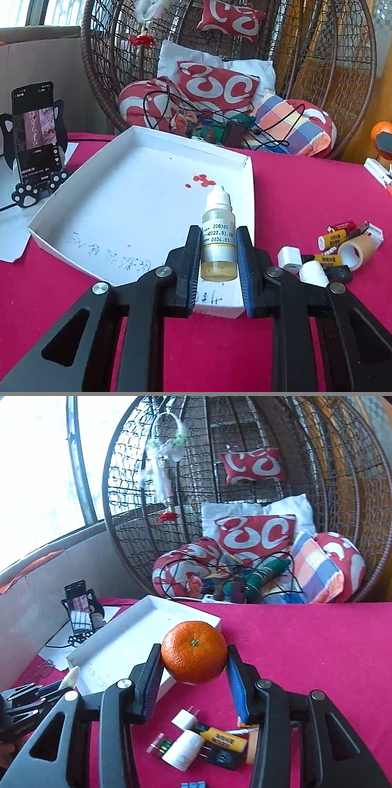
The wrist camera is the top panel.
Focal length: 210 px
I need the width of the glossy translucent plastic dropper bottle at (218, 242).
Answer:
Approximately 18 millimetres.
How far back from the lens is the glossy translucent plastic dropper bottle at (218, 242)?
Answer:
Approximately 107 millimetres.
